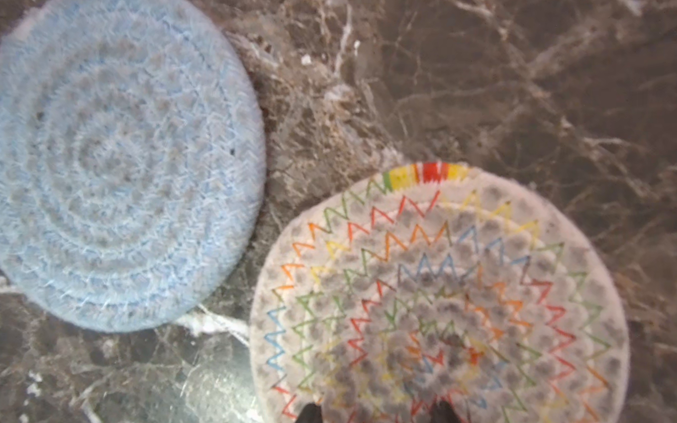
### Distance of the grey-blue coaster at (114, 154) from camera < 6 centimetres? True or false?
False.

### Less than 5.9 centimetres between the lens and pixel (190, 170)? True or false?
False.

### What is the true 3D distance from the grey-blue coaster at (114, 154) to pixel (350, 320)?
Roughly 9.1 centimetres.

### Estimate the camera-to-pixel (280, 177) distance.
Roughly 11.0 centimetres.

